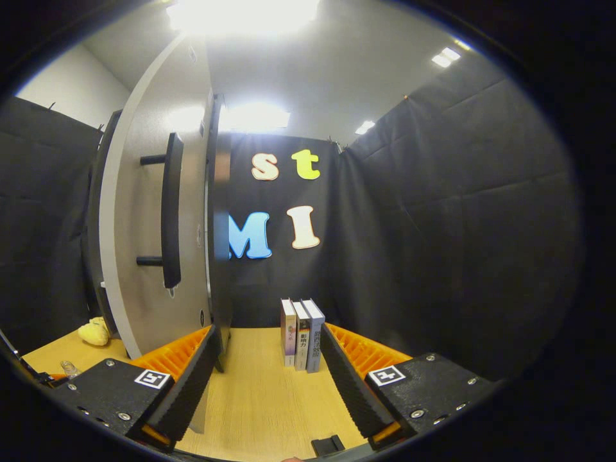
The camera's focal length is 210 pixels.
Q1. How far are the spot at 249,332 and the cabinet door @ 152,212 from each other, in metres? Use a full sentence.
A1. In the real scene, the spot at 249,332 and the cabinet door @ 152,212 are separated by 0.86 m, point to point.

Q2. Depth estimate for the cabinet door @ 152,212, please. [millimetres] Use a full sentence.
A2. Seen from the camera, the cabinet door @ 152,212 lies at a depth of 154 mm.

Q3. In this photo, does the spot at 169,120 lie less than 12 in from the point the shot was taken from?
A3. Yep

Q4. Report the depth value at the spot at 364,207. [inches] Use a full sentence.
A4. Seen from the camera, the spot at 364,207 lies at a depth of 45 in.

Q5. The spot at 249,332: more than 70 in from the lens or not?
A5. Nope

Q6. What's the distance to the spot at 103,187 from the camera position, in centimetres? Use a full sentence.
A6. In camera coordinates, the spot at 103,187 has a depth of 9 cm.

